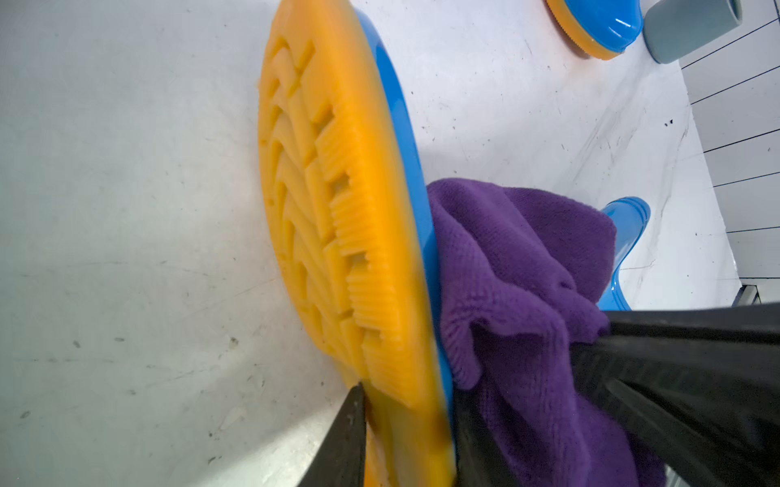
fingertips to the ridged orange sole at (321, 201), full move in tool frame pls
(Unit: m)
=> 0.019 m to the left, then 0.066 m up, then 0.003 m forward.
